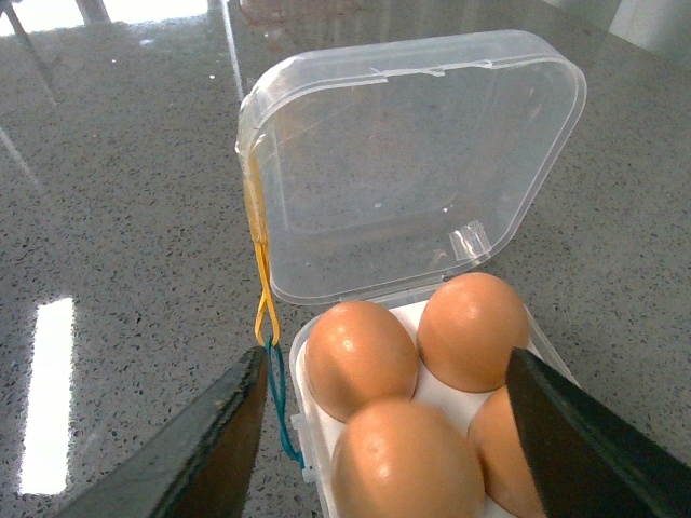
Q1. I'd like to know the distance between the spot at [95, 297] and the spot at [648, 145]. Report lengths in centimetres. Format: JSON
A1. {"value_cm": 40.9}

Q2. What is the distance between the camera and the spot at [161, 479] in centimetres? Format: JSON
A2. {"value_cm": 6.1}

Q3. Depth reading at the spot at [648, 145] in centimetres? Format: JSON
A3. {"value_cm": 34.0}

